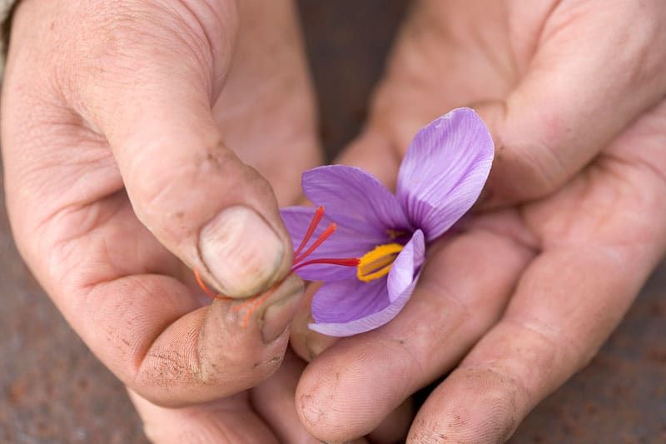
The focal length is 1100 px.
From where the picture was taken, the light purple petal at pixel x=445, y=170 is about 226 mm away.
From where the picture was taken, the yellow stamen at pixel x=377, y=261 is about 237 mm away.
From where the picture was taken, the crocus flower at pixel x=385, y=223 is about 241 mm away.
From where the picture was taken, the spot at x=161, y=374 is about 215 mm away.
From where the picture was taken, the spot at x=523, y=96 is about 241 mm away.
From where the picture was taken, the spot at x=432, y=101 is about 292 mm away.
